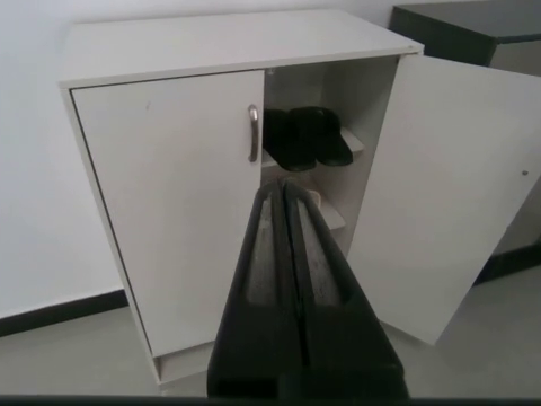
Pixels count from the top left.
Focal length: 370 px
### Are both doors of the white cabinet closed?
No, the right door is open.

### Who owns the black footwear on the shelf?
Can't tell from the photo.

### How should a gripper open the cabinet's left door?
Grip the curved metal handle firmly and pull gently outward, letting the door swing on its hinges.

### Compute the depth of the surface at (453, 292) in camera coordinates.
~69.8 centimetres

